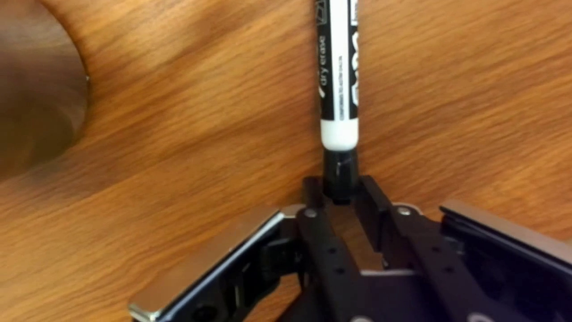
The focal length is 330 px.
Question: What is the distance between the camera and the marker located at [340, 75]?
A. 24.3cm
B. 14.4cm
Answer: B

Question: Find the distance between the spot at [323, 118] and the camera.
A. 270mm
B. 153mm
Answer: B

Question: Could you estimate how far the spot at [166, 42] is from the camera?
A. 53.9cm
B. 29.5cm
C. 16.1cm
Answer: C

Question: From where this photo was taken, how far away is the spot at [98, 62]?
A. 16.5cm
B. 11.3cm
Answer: A

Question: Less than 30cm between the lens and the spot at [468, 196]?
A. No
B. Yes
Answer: B

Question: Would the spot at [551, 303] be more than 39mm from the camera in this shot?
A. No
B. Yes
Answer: B

